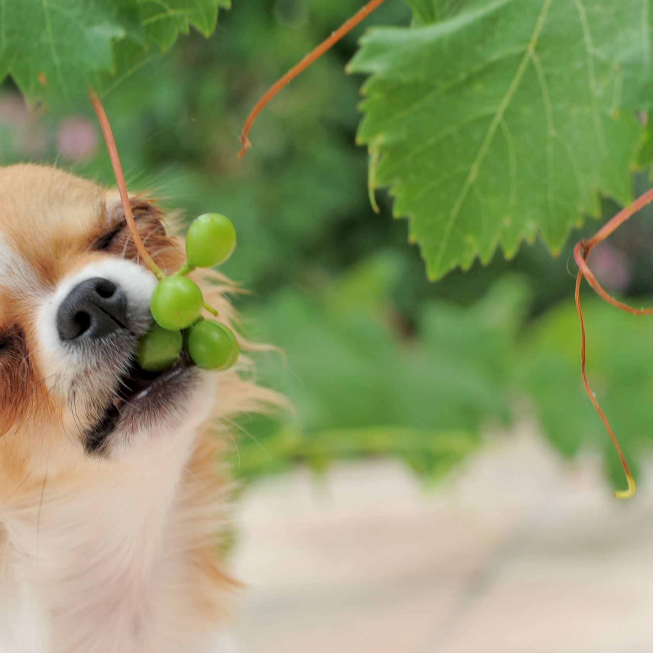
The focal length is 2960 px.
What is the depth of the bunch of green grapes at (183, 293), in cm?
60.8
